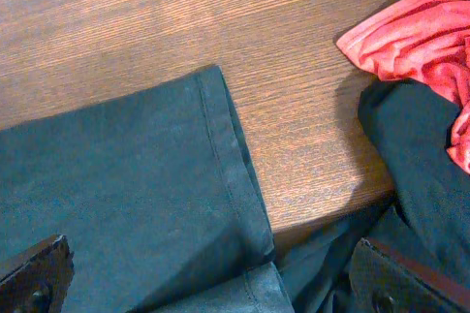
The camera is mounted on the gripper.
For the red garment @ 441,41 to get to the dark cloth @ 122,173, it must be dragged across the image to the left.
For the dark cloth @ 122,173 versus the red garment @ 441,41 in the camera frame, the vertical direction is down.
